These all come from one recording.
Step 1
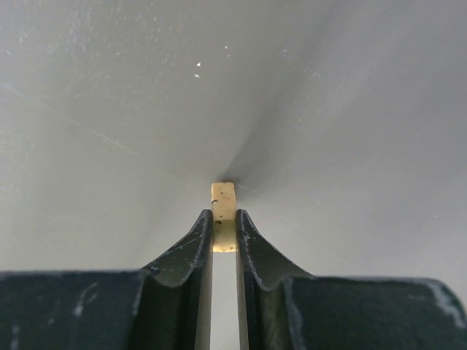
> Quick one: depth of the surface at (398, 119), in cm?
14.5cm
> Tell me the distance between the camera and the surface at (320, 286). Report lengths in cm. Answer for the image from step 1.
3.3cm
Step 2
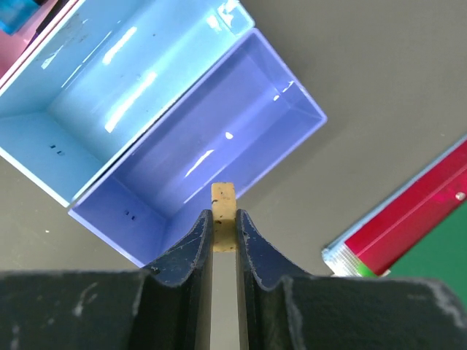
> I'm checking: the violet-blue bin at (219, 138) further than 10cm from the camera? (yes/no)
yes
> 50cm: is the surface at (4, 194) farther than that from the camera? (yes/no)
no
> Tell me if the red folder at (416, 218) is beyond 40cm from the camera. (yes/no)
no
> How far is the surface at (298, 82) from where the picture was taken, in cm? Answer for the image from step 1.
13.6cm
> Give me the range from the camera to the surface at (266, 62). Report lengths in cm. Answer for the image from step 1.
13.2cm
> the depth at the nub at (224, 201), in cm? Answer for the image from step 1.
15.3cm
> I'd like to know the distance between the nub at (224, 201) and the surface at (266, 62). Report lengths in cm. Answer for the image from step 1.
7.2cm
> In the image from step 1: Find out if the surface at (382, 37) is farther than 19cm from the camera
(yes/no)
no
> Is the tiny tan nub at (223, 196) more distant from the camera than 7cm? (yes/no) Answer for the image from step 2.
yes
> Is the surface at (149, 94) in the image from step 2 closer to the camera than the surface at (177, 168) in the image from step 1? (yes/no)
no
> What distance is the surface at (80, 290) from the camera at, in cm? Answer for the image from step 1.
3.2cm
